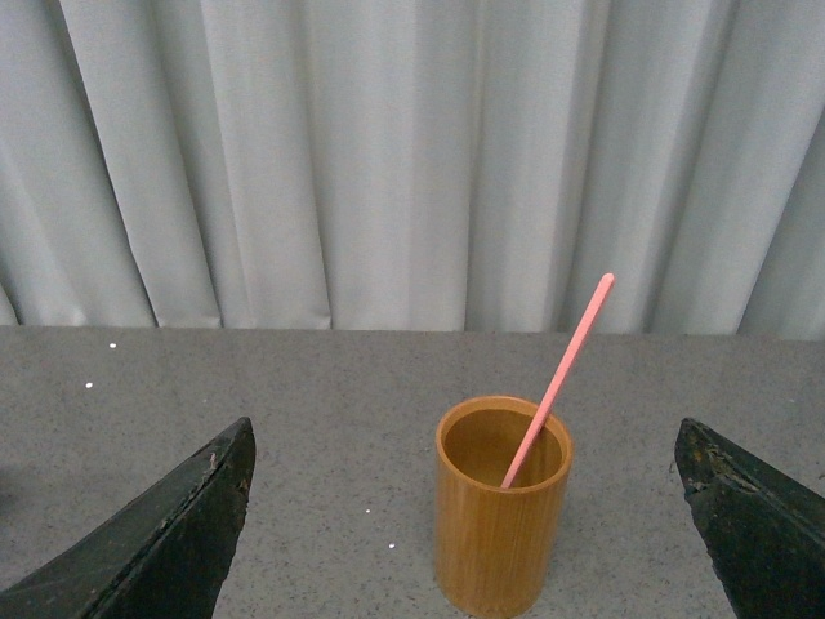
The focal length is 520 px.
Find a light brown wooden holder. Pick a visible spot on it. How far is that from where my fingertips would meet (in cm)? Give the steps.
Where the fingertips would meet: at (453, 431), depth ≈ 10.0 cm
Light brown wooden holder: at (494, 531), depth ≈ 29.7 cm
Ahead = object depth - fingertip depth = 29.7 - 10.0 = 19.7 cm
Right of the fingertips ≈ 3.9 cm
Down from the fingertips ≈ 10.3 cm
Straight-line distance = √(ahead² + right² + down²) = √(19.7² + 3.9² + 10.3²) = 22.6 cm
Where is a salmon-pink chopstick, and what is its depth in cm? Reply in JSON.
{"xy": [606, 284], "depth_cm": 31.0}
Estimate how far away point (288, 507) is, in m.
0.425
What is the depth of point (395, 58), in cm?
49.9
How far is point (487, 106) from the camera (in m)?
0.564
